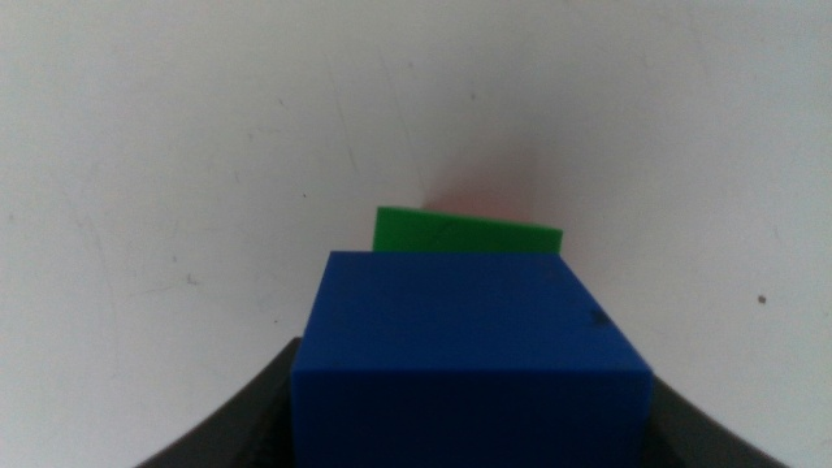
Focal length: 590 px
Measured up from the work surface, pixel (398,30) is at 0.0 cm.
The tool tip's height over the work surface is 14.5 cm.
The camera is 26.1 cm above the work surface.
